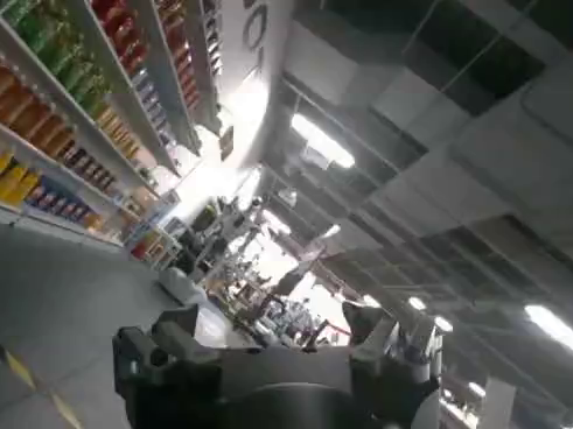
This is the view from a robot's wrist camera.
**What's the additional depth of pixel x=195, y=46 compared with pixel x=54, y=89, in m?**
1.09

**How far away from the viewer does pixel x=18, y=191 sit, in m?**
1.78

**Check the photo: how much farther is pixel x=403, y=29 than pixel x=70, y=104, in m?**
2.65

**Which one's further back, pixel x=56, y=60 or pixel x=532, y=100?**
pixel x=532, y=100

